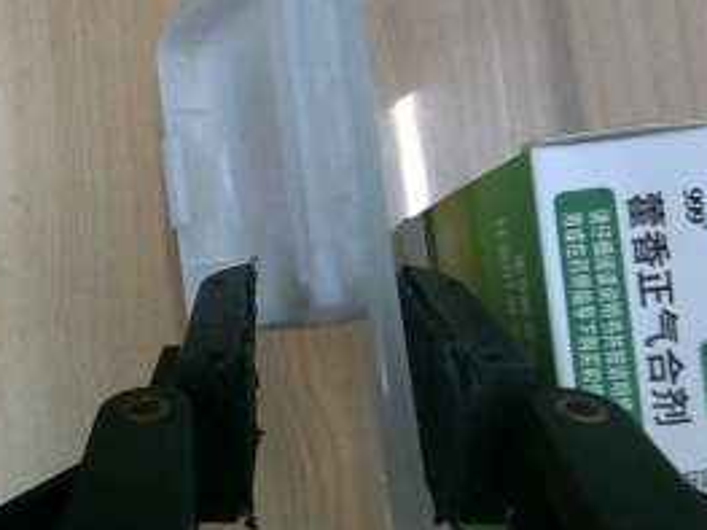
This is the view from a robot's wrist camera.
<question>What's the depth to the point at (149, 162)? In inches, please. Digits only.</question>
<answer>6.9</answer>
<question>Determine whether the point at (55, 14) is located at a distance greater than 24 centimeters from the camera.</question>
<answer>Nope</answer>
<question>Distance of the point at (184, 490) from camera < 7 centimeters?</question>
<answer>Yep</answer>
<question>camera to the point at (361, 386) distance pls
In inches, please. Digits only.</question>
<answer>7.1</answer>
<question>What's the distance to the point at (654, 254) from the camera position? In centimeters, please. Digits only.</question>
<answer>9.1</answer>
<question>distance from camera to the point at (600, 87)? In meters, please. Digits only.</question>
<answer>0.193</answer>
